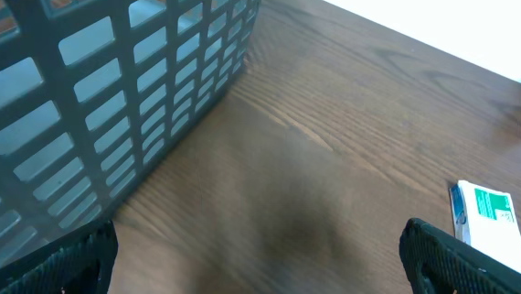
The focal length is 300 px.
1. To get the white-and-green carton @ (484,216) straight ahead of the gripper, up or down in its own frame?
down
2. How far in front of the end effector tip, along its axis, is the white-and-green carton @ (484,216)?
6.2 in
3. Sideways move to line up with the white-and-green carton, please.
right by 9.1 in
